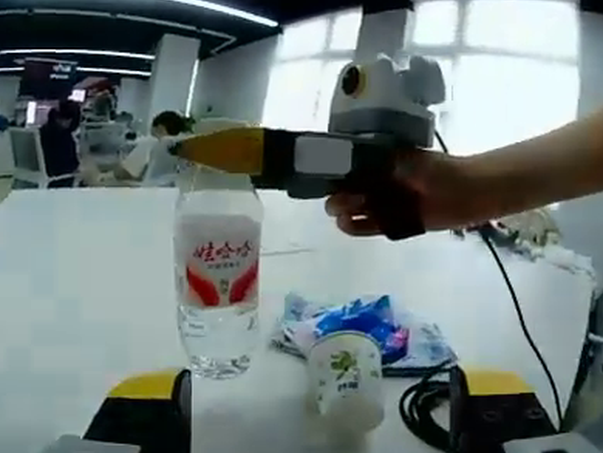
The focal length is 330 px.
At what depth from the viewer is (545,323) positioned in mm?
502

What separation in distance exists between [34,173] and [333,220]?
2065mm

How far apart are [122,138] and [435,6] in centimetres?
328.3

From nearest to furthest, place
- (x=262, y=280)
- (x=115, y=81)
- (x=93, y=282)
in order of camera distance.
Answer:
(x=93, y=282)
(x=262, y=280)
(x=115, y=81)

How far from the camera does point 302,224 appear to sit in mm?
898

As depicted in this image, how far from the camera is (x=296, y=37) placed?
415.8 centimetres

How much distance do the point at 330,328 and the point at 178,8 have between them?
17.441 ft

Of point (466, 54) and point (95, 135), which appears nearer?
point (466, 54)

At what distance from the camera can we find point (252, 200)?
195 millimetres

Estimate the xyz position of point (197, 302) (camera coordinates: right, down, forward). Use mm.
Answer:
(-66, 47, 194)

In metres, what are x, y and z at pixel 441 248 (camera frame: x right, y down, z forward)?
(0.423, 0.064, 0.927)

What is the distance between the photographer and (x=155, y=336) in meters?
0.33

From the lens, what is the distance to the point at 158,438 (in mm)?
64

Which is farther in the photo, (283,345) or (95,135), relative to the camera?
(95,135)

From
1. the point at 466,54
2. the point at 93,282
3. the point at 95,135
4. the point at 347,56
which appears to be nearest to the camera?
the point at 93,282

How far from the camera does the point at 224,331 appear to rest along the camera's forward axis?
0.20 metres

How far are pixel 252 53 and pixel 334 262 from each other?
209.56 inches

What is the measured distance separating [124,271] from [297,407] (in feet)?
1.14

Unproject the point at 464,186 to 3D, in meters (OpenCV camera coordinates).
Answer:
(0.129, -0.033, 0.236)

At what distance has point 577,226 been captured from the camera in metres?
1.73

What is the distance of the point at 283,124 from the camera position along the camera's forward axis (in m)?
4.37

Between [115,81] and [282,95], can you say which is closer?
[282,95]

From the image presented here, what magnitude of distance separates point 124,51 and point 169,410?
6.73 metres
